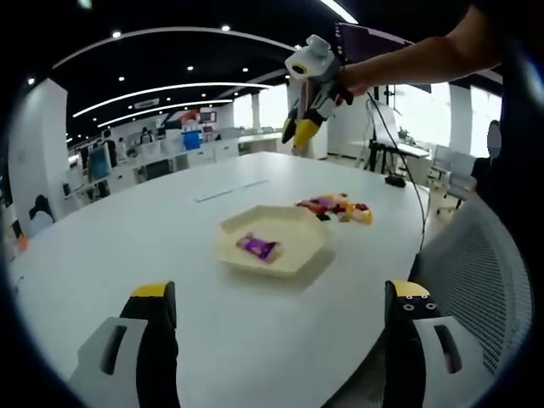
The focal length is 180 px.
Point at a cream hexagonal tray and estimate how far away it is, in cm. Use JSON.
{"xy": [301, 234], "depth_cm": 36.2}
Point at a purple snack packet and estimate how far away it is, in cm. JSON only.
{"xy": [263, 248], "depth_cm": 30.1}
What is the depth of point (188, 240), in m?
0.359
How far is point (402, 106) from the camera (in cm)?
307.6
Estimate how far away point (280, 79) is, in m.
4.721
